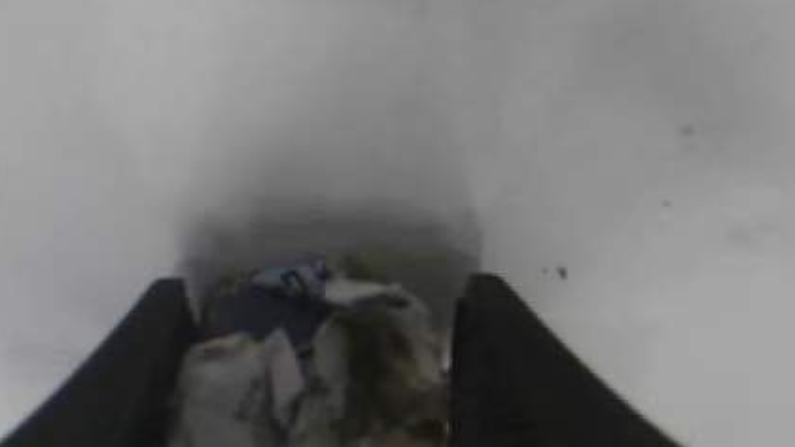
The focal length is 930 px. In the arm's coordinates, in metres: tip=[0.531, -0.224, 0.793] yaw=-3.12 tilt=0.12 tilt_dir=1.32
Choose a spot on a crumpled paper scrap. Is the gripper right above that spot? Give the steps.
Crumpled paper scrap: at (298, 402)
Spot straight below the gripper: (320, 304)
Gap right in the picture ~ -0.002 m
Gap up in the picture ~ 0.003 m
Picture right, in the arm's axes = (cos(yaw), sin(yaw)) = (cos(-3.12), sin(-3.12)) = (-1.000, -0.022)
Picture up, in the arm's axes = (-sin(yaw), cos(yaw)) = (0.022, -1.000)
Move = gap right * picture right + gap up * picture up = -0.002 * (-1.000, -0.022) + 0.003 * (0.022, -1.000) = (0.002, -0.003) m
Goal = tip + move = (0.531, -0.224) + (0.002, -0.003) = (0.533, -0.227) m
Length of the move = sqrt(0.002**2 + (-0.003)**2) = 0.004 m
Lined up (within 0.02 m)? 0.004 < 0.02, so yes
